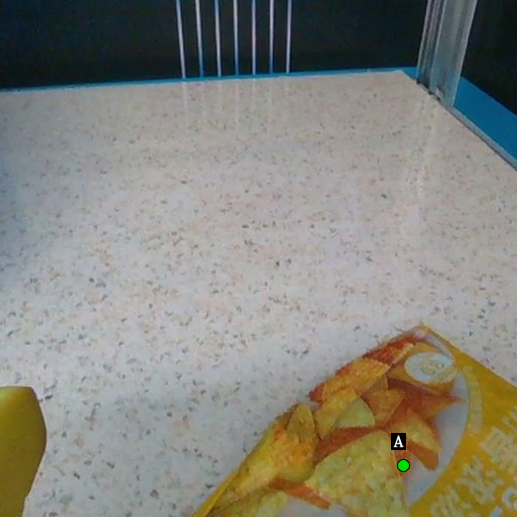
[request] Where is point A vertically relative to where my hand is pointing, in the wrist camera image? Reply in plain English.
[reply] Go 3.0 inches down.
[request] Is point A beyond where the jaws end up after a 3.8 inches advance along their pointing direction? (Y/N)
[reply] N.
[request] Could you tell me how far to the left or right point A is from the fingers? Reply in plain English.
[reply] It's 1.3 inches right.
